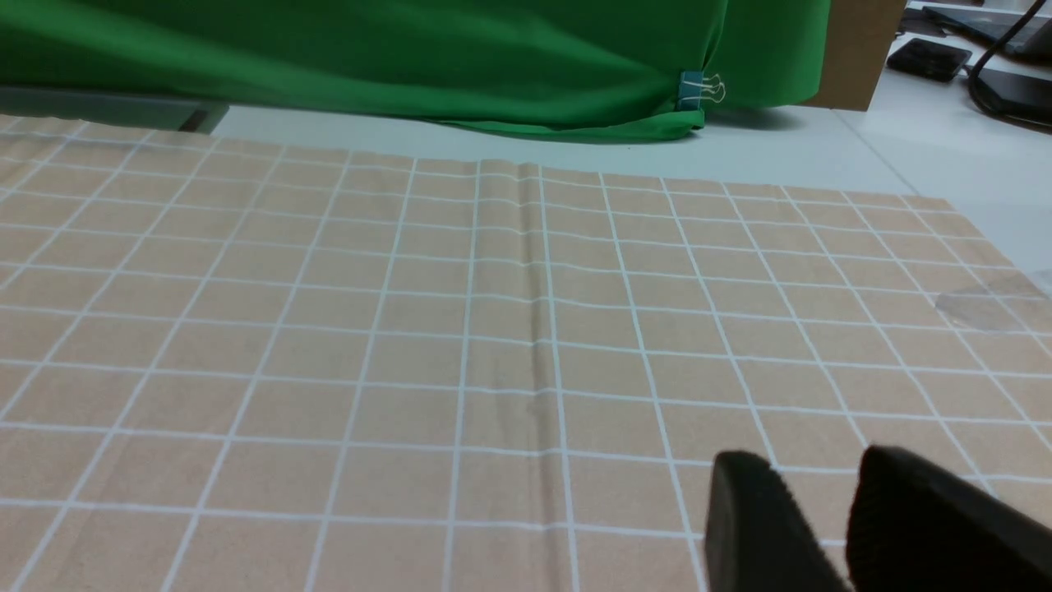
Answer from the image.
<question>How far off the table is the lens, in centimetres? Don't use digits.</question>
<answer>twenty-four centimetres</answer>
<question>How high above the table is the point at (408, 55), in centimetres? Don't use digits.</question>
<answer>five centimetres</answer>
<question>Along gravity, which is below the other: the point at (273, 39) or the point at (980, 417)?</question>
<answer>the point at (980, 417)</answer>
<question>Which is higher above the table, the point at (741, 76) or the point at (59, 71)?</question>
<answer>the point at (741, 76)</answer>
